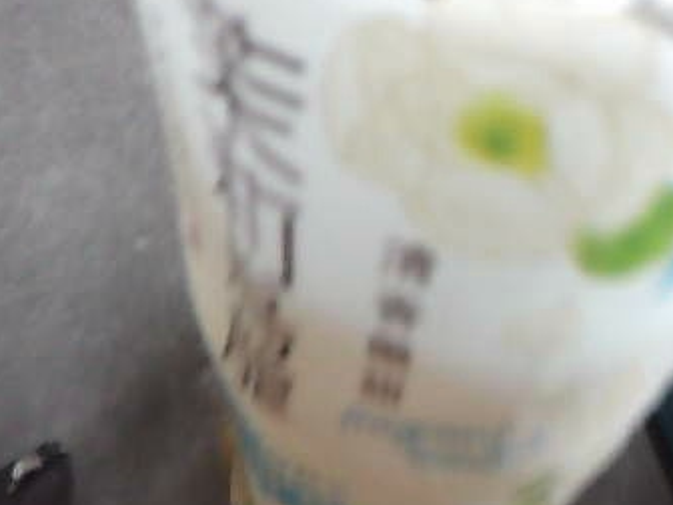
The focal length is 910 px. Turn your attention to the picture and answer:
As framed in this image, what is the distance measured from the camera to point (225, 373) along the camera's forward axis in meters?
0.12

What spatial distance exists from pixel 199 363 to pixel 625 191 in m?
0.16

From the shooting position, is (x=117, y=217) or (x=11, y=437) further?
(x=117, y=217)

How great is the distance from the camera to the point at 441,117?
0.229 ft

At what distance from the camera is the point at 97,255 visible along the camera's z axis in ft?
0.79

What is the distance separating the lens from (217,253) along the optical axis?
0.10 meters

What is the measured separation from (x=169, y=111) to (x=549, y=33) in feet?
0.14

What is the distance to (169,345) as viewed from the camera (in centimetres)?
22.7

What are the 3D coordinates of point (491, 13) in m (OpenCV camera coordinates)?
(0.012, -0.018, 0.067)

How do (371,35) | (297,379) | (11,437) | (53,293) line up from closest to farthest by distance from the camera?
(371,35) < (297,379) < (11,437) < (53,293)

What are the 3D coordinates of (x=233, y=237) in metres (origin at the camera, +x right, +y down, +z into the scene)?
(-0.010, -0.002, 0.092)

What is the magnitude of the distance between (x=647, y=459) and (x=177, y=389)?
0.11 metres

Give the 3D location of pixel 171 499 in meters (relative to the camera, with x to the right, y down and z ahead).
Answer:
(-0.037, 0.055, 0.206)

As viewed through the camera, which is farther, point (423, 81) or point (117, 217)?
point (117, 217)

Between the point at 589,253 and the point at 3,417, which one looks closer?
the point at 589,253

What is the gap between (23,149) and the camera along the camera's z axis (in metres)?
0.26

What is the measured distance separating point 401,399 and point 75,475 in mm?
136

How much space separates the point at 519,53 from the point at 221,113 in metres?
0.03

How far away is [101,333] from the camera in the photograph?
22.8 centimetres

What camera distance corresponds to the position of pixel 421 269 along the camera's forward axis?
0.08 meters

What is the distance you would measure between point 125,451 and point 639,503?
11.9 centimetres

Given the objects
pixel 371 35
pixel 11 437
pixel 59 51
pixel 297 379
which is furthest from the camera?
pixel 59 51

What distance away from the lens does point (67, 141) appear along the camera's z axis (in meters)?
0.26
